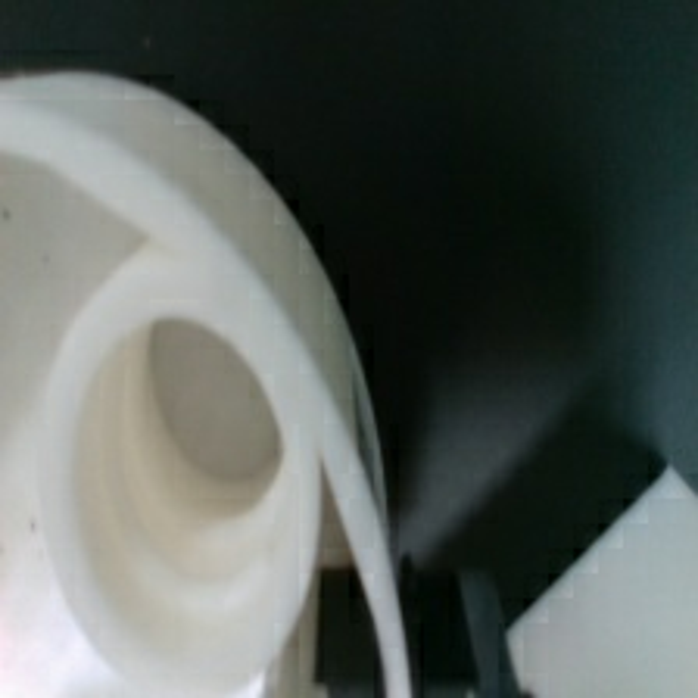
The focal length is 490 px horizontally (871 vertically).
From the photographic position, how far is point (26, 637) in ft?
0.258

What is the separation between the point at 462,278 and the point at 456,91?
19 millimetres

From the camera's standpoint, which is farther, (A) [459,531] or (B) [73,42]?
(A) [459,531]

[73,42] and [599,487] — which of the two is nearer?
[73,42]

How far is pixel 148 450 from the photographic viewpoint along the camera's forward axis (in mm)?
73

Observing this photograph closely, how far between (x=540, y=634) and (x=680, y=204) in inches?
2.08

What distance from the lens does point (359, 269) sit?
8.8 centimetres

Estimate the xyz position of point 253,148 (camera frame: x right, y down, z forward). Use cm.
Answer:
(-1.7, -1.9, 8.3)

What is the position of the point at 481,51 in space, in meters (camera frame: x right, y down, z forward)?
(0.022, -0.028, 0.083)

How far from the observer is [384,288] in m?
0.089

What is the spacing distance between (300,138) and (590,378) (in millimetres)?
61

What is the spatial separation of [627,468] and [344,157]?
67mm

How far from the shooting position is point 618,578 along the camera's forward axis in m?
0.094

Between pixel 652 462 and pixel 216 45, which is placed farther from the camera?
pixel 652 462

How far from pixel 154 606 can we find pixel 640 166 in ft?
0.298

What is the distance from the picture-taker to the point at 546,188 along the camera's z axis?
0.088m

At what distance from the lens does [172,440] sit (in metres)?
0.076

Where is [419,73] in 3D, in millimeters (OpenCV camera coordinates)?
(11, -26, 83)

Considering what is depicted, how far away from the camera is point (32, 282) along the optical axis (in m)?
0.069

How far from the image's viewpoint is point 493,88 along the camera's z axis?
3.33 inches
